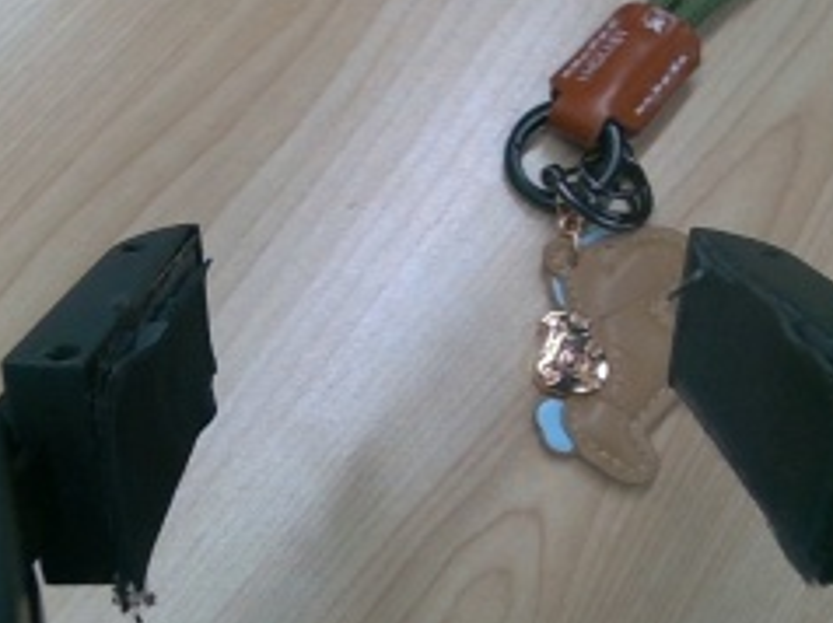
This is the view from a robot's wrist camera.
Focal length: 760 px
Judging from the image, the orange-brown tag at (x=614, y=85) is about 4 centimetres long.
